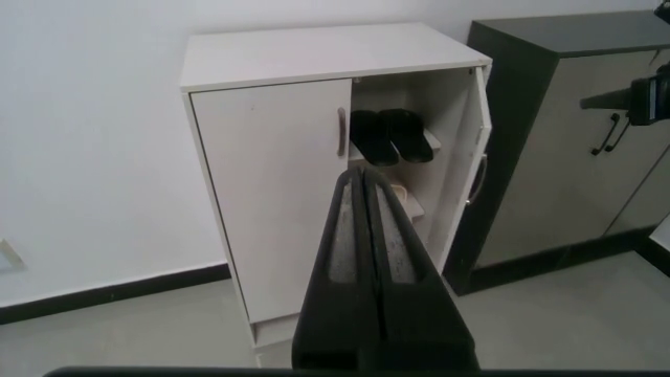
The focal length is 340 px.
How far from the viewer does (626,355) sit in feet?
3.134

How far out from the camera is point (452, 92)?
647 millimetres

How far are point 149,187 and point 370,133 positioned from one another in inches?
21.10

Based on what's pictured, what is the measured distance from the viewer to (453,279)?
1026 mm

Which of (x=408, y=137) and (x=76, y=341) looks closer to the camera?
(x=408, y=137)

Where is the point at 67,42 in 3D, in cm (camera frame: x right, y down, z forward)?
(-46.7, -26.5, 60.1)

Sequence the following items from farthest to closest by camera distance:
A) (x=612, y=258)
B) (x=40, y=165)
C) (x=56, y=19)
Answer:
(x=612, y=258) → (x=40, y=165) → (x=56, y=19)

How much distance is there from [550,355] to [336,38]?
39.06 inches

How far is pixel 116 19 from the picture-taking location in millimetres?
600

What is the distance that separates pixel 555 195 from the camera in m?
0.840

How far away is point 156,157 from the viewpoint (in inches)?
30.43

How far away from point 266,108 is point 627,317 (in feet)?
4.030

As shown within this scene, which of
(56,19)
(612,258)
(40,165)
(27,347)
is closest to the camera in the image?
(56,19)

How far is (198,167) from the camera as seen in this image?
813 mm

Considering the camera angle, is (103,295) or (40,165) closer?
(40,165)

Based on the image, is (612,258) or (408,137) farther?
(612,258)

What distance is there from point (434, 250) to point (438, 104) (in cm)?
33.6

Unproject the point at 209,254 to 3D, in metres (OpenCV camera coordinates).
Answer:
(-0.361, 0.181, 1.004)

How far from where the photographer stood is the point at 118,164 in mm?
760

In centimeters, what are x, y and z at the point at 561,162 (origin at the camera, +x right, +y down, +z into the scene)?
(51.1, -6.8, 76.4)

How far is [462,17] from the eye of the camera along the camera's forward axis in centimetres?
76.6

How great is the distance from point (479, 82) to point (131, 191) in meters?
0.780

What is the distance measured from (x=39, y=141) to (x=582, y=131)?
1118 mm
